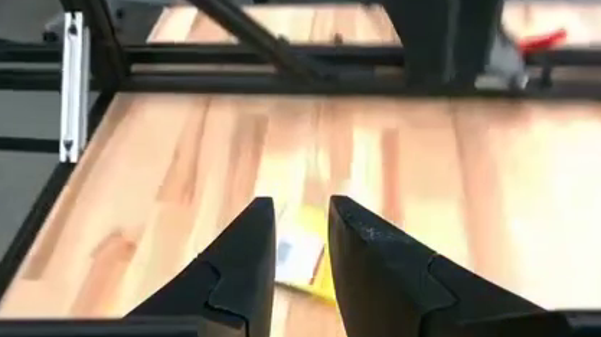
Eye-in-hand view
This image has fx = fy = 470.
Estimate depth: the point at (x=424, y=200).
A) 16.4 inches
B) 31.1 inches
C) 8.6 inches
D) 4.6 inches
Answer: A
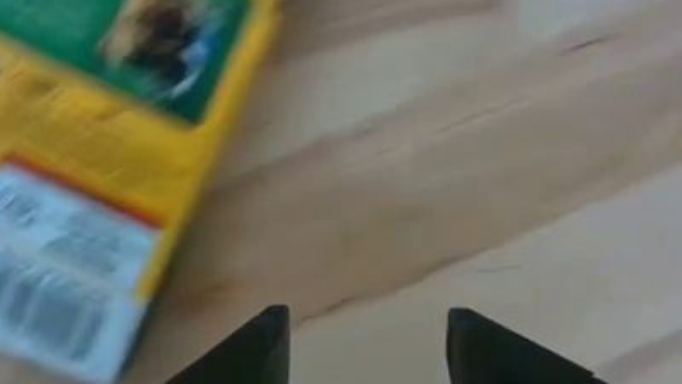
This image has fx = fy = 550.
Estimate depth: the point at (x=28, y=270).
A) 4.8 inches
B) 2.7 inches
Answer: A
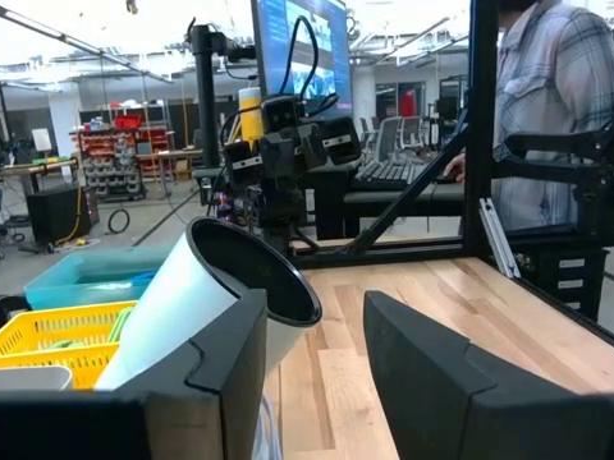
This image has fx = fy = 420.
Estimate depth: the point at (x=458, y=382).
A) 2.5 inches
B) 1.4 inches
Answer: A
